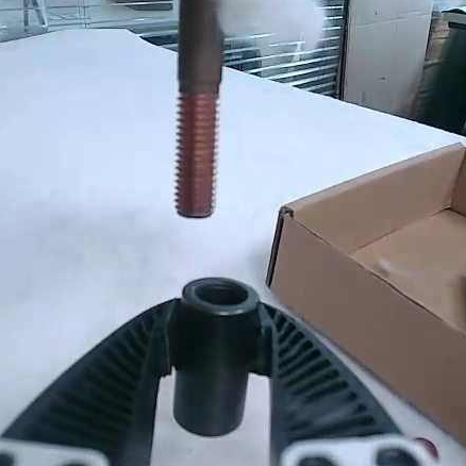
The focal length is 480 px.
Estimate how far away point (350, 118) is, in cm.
42.0
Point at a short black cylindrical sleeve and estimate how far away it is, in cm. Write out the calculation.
Position in the image: (213, 352)
Opposite edges: (214, 279), (214, 435)
Apparent size = 435 - 279 = 156 px
Physical size ~ 3.9 cm
Depth = focal length * physical size / apparent size = 480 * 3.9 / 156 = 12.0 cm
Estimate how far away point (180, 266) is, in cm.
22.6
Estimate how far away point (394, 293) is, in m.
0.158
